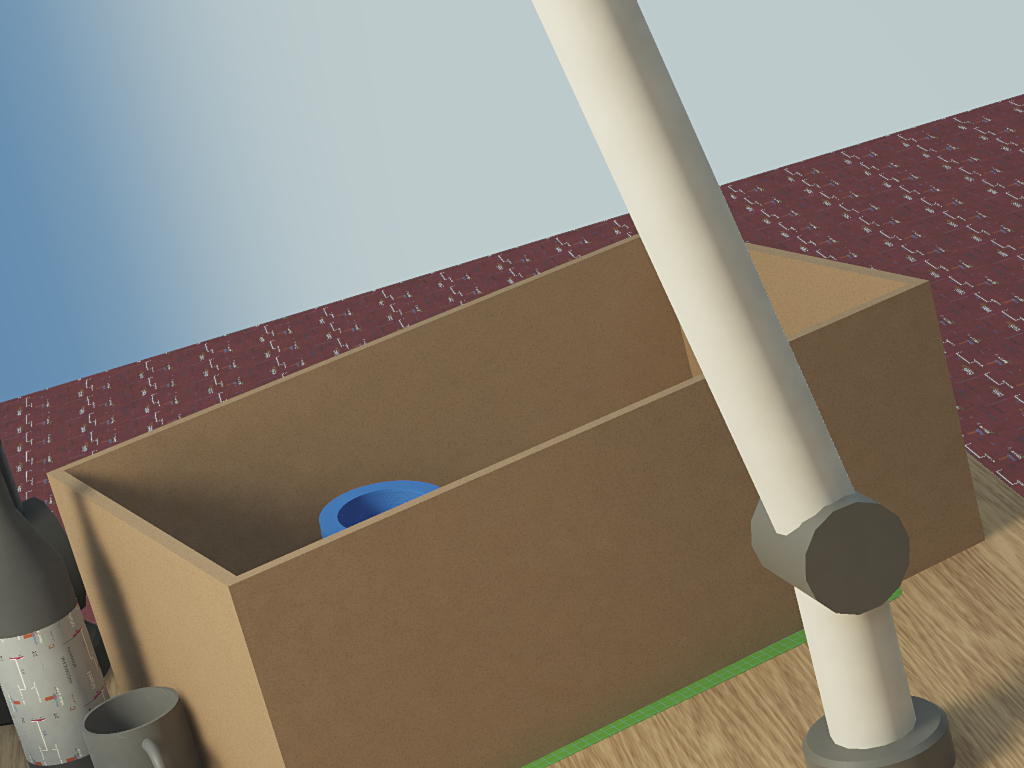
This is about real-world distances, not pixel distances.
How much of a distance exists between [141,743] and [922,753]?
59.7 cm

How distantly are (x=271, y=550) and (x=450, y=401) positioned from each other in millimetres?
204

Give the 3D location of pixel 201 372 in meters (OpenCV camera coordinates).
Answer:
(-0.776, -0.029, 6.426)

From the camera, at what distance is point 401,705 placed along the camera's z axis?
181.0cm

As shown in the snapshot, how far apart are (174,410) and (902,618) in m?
4.381

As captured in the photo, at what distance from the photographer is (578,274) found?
7.444 ft

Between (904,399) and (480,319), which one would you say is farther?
(480,319)

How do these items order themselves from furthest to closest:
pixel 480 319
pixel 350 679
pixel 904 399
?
1. pixel 480 319
2. pixel 904 399
3. pixel 350 679

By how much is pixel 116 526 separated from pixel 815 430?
0.593 meters

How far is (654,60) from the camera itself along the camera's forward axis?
60.24 inches

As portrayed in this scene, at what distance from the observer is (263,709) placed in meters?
1.769

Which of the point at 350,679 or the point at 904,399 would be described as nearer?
the point at 350,679

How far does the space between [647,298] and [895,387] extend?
1.277 ft

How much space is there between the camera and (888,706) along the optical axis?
1.675m

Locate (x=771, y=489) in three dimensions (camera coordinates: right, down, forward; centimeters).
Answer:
(16.4, 6.7, 162.9)

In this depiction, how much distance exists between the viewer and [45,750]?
1.980 meters

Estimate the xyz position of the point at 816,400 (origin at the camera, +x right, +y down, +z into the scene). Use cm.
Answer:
(22.9, 1.2, 193.3)

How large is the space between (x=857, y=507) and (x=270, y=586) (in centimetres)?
40.7

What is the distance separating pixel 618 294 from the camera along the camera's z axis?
2291 mm

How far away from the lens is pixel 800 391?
5.279 ft

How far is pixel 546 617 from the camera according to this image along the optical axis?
185.4cm

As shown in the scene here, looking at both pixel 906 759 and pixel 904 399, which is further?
pixel 904 399

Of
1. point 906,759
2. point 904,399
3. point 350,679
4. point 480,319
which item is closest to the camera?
point 906,759
